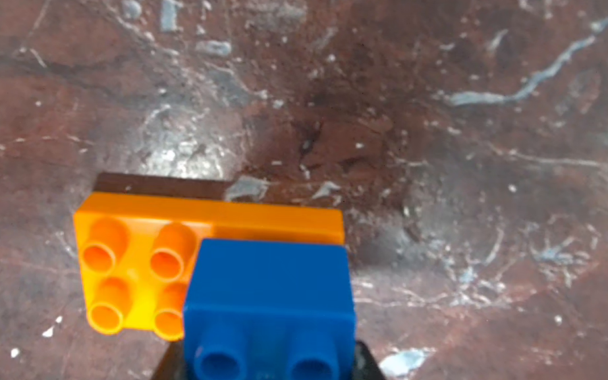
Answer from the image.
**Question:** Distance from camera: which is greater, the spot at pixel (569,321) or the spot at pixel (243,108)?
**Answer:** It would be the spot at pixel (569,321).

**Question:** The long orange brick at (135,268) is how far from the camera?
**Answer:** 11.0cm.

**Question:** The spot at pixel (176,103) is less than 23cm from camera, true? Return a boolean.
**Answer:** True

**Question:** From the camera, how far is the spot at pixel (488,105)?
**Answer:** Its depth is about 9.9cm.

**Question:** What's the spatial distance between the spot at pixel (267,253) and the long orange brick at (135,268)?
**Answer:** My estimate is 3.6cm.

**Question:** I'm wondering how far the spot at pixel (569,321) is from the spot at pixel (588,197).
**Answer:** approx 3.3cm

